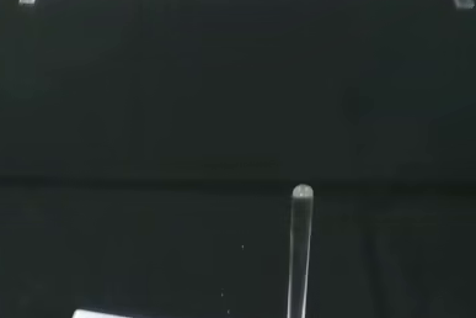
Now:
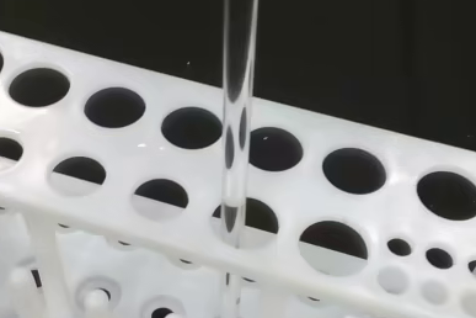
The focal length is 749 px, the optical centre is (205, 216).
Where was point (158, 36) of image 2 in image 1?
[197, 275]
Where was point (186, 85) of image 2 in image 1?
out of view
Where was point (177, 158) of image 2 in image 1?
out of view
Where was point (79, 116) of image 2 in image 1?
out of view
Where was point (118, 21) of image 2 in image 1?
[168, 267]
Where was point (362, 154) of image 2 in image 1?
out of view
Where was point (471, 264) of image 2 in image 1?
out of view
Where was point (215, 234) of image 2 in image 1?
out of view
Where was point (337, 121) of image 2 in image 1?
out of view
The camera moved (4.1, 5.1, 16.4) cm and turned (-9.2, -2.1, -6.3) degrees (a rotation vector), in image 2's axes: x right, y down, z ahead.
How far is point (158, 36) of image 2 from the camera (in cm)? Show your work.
In image 1: (197, 275)
Lens distortion: small
Without the rotation = (197, 275) rotated by (9.2, 2.1, 6.3) degrees = (225, 155)
Parallax in y = 155 − 36 = 119 px
Pixels from centre = 155 − 216 = -61 px
Depth = (focal length × move down − pixels from centre × move ahead) / parallax = (749 × 5.1 − (-61) × 16.4) / 119 = (3819.9 − (-1000.4)) / 119 = 4820.3 / 119 = 40.5 cm
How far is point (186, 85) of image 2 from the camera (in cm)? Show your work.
In image 1: out of view, so can't triangulate
Estimated depth ≈ 26.8 cm
